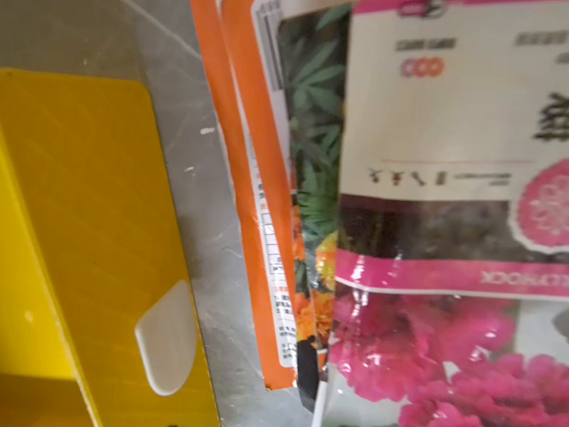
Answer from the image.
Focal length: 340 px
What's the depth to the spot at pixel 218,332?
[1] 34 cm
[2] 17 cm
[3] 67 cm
2

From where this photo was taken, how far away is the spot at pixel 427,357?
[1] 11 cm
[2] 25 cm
1

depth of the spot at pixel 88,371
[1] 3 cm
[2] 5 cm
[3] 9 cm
3

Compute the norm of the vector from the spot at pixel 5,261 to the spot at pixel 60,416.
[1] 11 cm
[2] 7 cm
1

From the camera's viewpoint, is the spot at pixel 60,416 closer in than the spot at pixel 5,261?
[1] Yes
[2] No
2

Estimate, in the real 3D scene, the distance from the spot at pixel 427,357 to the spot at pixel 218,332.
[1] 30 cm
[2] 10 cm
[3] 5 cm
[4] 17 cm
2

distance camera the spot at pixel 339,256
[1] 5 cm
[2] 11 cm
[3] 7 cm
2

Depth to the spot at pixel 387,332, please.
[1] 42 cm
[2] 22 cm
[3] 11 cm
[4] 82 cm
3

